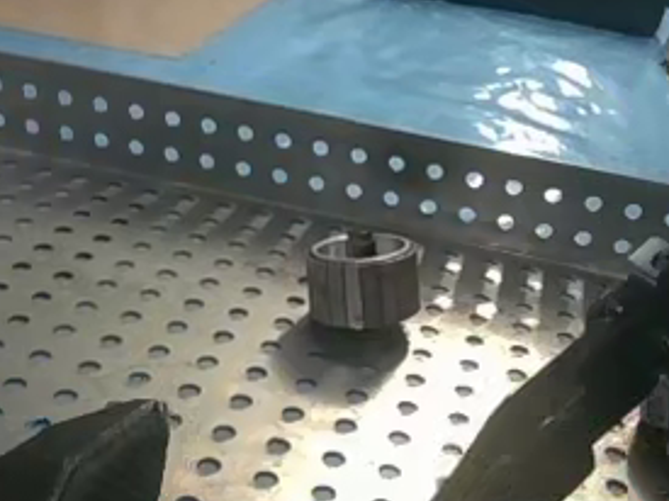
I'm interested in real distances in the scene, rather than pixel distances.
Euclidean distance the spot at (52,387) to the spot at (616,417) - 149 millimeters
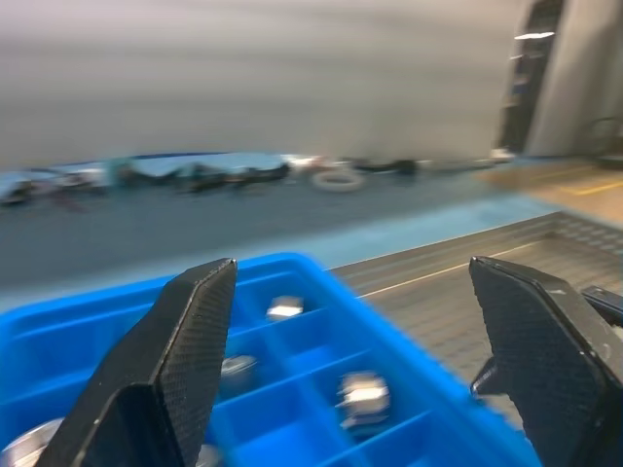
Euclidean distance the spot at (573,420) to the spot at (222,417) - 192 millimeters
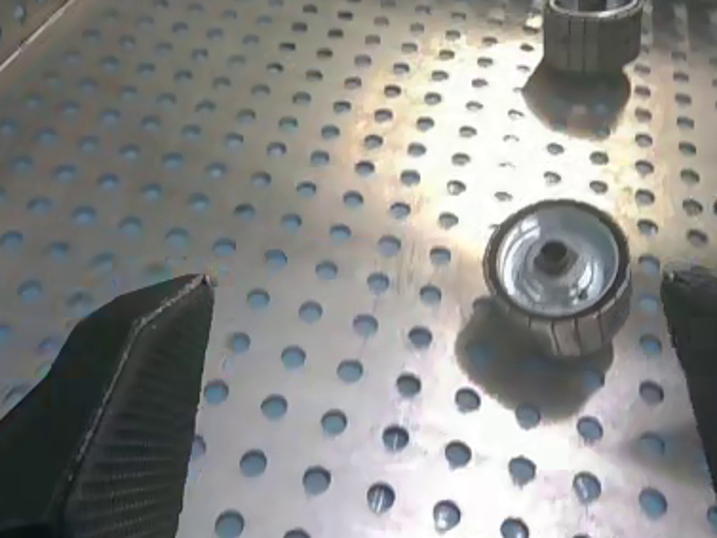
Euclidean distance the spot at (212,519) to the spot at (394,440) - 46 millimeters
